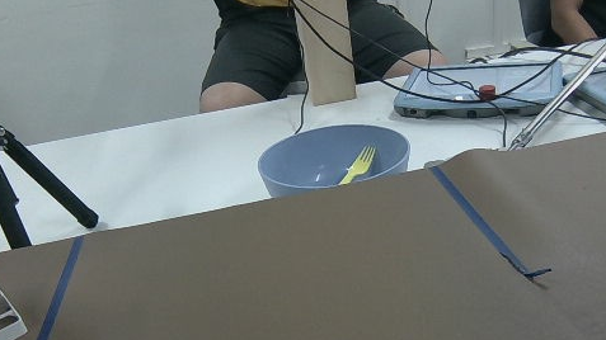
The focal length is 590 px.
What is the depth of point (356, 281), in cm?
50.7
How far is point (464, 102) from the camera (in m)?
1.04
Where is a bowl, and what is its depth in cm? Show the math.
Position in the image: (310, 160)
Opposite edges: (260, 170), (407, 141)
Span in pixels = √((407 - 260)² + (170 - 141)²) = 150 px
Real span ≈ 19.6 cm
Depth = focal length · real span / span in pixels = 590 · 19.6 / 150 = 77.1 cm
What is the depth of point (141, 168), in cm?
105.0
